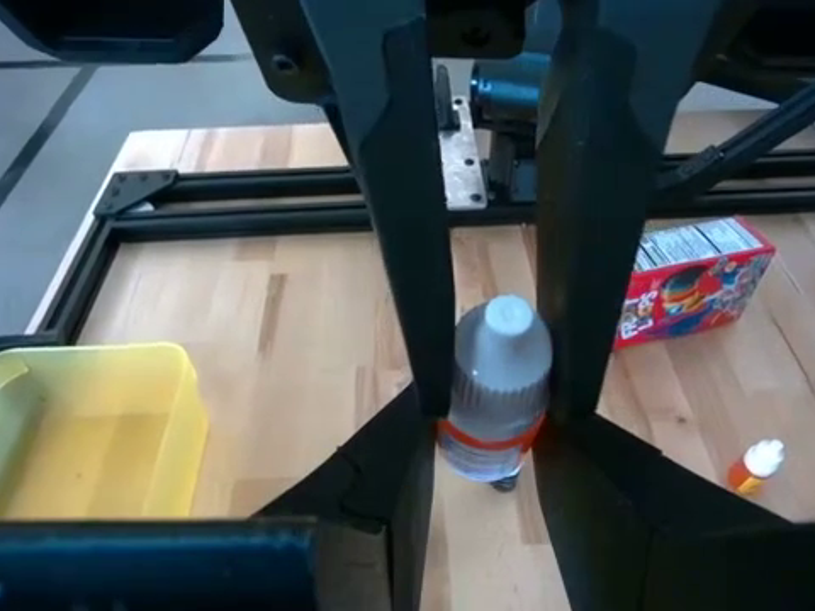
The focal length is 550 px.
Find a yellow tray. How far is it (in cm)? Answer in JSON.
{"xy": [72, 438], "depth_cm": 36.0}
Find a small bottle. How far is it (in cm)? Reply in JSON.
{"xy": [489, 426], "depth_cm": 8.1}
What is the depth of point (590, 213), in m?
0.072
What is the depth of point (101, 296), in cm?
44.4
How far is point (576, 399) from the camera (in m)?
0.075
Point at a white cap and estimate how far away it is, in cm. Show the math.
Position in the image: (764, 455)
Opposite edges: (750, 471), (780, 441)
Span in pixels = √((780 − 750)² + (471 − 441)²) = 42 px
True span ≈ 2.5 cm
Distance from the camera = focal length × true span ÷ span in pixels = 550 × 2.5 ÷ 42 = 32.7 cm
